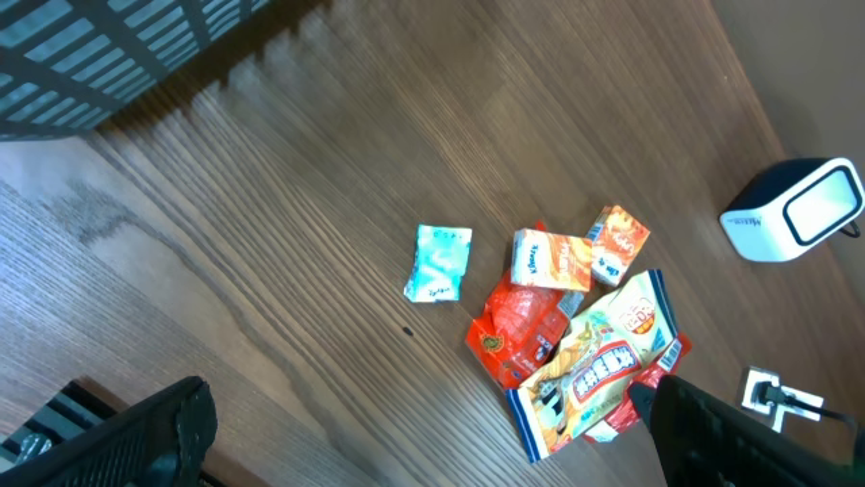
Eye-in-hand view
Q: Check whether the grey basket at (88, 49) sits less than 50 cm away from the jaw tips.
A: yep
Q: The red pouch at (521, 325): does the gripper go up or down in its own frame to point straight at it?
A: Move the gripper down.
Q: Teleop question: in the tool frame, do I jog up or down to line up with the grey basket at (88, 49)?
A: Move up.
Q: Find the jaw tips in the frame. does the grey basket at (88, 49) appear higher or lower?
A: In the frame, the grey basket at (88, 49) appears higher than the jaw tips.
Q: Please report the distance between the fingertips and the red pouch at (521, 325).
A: I estimate 35.0 cm.
